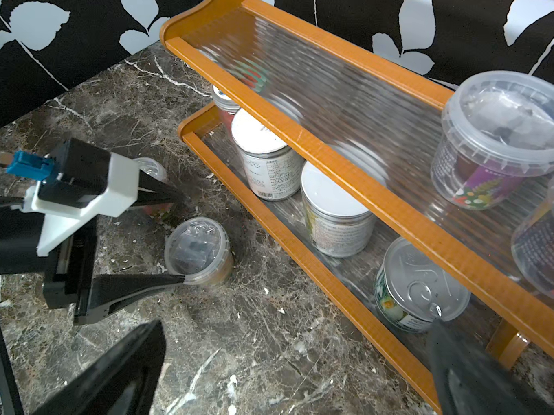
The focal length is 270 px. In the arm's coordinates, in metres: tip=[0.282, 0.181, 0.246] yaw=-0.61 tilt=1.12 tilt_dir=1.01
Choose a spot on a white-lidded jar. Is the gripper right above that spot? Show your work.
White-lidded jar: pixel (272, 163)
Going straight down, the gripper lands at: (312, 378)
Error right in the image ≈ -0.037 m
Error up in the image ≈ 0.185 m
Image right, in the arm's axes = (cos(yaw), sin(yaw)) = (cos(-0.61), sin(-0.61)) = (0.820, -0.573)
Image up, in the arm's axes = (-sin(yaw), cos(yaw)) = (0.573, 0.820)
Move = error right × image right + error up × image up = -0.037 × (0.820, -0.573) + 0.185 × (0.573, 0.820) = (0.076, 0.173) m
New position = tip + move = (0.282, 0.181) + (0.076, 0.173) = (0.358, 0.354) m
Length of the move = √(0.076² + 0.173²) = 0.189 m
Lined up (within 0.02 m)? 0.189 ≥ 0.02, so no
